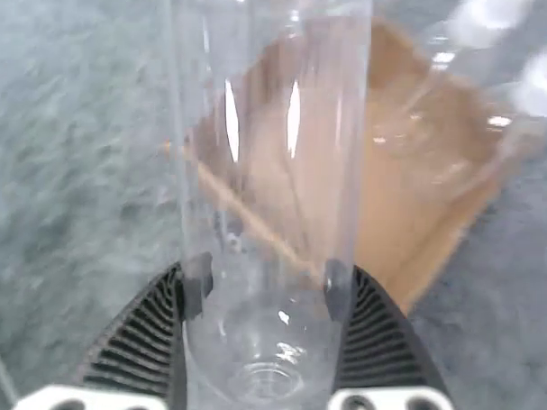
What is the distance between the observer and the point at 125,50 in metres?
0.321

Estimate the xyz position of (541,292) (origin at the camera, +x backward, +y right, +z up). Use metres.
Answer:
(-0.266, 0.176, -0.058)

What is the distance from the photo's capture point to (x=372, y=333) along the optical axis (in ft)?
0.316

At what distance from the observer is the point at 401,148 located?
29.6 cm

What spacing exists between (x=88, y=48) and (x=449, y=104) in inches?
10.67

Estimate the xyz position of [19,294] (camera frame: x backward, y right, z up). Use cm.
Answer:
(-25.3, -15.6, -5.5)

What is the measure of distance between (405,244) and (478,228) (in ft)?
0.183

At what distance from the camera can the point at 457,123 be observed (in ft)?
0.881

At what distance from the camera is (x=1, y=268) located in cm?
25.8

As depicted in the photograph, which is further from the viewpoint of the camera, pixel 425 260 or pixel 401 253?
pixel 401 253

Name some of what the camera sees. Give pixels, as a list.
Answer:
- clear held bottle (270, 123)

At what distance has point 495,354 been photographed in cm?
25.1

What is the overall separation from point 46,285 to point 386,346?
23.4 cm

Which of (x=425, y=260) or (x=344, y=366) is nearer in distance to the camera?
(x=344, y=366)

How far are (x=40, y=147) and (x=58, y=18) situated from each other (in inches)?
4.64

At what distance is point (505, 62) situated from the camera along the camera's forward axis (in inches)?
13.06

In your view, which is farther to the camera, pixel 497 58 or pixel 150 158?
pixel 497 58

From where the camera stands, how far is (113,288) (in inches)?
10.11
